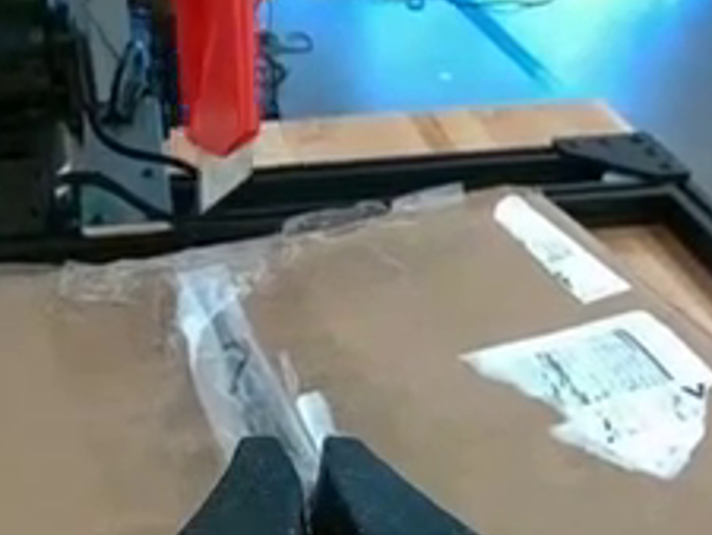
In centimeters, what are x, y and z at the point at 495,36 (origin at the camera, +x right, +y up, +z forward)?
(41.2, 70.8, 329.8)

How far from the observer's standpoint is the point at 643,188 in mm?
617

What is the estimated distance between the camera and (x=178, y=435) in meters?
0.239

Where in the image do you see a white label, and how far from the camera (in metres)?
(602,371), 0.270 metres

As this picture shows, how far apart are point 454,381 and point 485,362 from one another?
0.038 ft

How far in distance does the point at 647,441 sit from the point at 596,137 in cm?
44.6

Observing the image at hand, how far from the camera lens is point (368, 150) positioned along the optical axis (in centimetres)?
69.2

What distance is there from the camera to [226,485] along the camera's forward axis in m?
0.088

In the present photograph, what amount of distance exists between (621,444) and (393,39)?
3102 millimetres

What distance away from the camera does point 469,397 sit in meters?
0.259

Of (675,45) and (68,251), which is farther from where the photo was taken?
(675,45)

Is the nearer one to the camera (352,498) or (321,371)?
(352,498)

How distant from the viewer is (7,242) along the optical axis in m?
0.538

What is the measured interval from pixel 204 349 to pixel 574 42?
3.168m

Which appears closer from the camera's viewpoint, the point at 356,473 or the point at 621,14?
the point at 356,473

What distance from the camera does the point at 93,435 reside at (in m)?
0.236

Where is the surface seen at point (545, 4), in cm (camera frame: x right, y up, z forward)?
(61.4, 87.2, 359.1)

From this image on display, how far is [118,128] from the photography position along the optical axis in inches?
22.87
